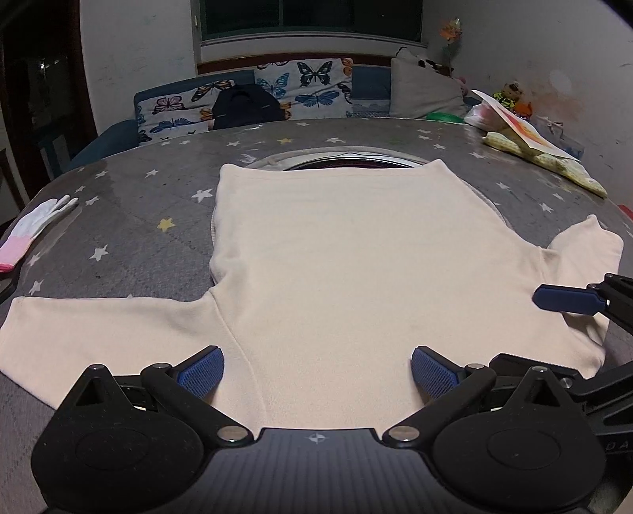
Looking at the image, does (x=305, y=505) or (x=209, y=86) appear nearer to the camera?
(x=305, y=505)

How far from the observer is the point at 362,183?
12.12 inches

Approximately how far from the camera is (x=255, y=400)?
134 millimetres

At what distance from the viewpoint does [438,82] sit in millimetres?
1612

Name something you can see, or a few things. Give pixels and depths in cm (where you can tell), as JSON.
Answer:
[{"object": "round inset", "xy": [348, 162], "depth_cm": 36.1}, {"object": "round grey star-patterned table", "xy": [131, 190], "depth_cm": 31.9}, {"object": "butterfly-print sofa", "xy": [277, 95], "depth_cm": 145.2}, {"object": "yellow cloth", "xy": [561, 165]}]

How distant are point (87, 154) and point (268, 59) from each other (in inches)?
56.16

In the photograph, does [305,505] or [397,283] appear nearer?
[305,505]

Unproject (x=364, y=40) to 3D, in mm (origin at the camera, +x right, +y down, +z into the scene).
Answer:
(397, -2058, 1897)

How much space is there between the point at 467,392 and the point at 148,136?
1772mm

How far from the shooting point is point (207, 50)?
1673 mm

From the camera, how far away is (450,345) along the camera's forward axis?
0.159 metres

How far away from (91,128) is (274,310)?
2.221 metres

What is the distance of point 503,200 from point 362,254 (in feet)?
0.737

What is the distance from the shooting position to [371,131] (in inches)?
18.34

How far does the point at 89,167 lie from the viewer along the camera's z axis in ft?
1.387

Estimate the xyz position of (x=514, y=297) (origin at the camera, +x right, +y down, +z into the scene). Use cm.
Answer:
(14.7, 1.4, 18.5)

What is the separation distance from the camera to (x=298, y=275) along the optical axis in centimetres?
20.0

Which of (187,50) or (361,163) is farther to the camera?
(187,50)
